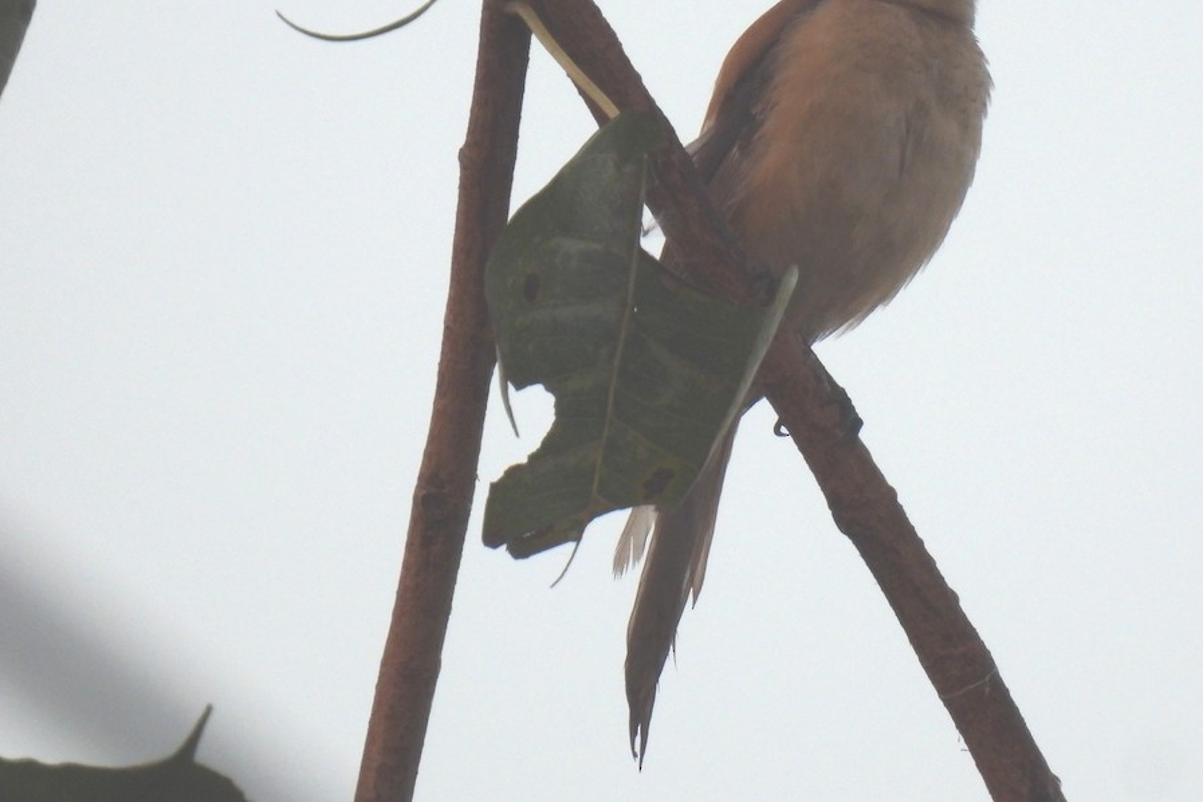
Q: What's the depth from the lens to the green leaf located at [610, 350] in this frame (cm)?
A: 50.0
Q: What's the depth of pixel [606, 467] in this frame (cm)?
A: 49.5
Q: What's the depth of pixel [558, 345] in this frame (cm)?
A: 49.2
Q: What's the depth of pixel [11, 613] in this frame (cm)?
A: 61.1
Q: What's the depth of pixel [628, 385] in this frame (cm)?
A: 49.8
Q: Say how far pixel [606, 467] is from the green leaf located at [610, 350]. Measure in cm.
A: 2.3
